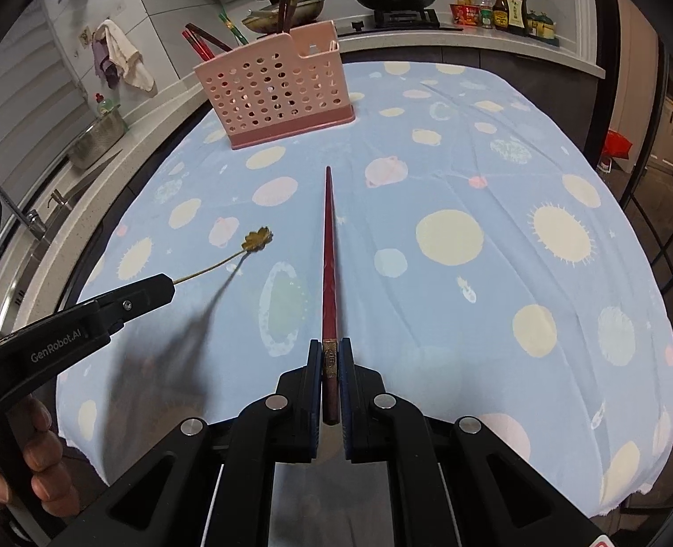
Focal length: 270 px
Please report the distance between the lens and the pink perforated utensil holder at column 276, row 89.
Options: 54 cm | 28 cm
28 cm

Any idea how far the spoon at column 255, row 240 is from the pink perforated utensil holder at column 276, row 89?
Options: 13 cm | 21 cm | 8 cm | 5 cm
21 cm

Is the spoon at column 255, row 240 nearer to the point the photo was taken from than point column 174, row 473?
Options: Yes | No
No

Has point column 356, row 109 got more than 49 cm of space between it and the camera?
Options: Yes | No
No

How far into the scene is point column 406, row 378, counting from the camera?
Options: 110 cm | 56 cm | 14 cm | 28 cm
14 cm

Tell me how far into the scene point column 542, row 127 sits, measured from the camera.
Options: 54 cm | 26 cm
26 cm

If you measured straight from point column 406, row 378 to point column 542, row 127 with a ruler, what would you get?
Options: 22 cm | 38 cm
38 cm

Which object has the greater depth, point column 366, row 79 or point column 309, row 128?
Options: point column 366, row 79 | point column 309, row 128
point column 366, row 79

